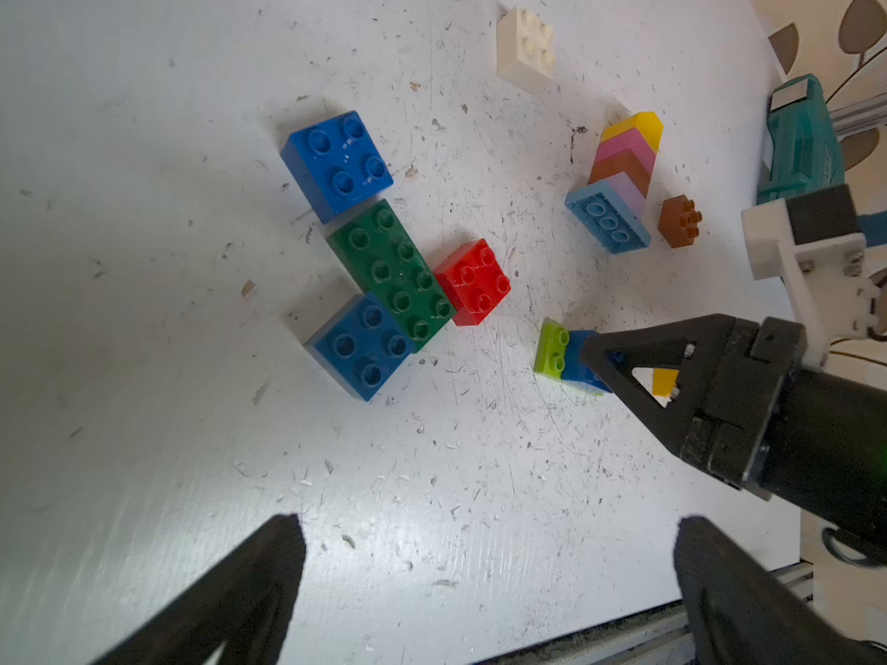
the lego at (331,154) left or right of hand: Left.
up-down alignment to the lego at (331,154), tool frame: Up by 7.3 centimeters.
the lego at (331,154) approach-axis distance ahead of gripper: 10.5 centimeters.
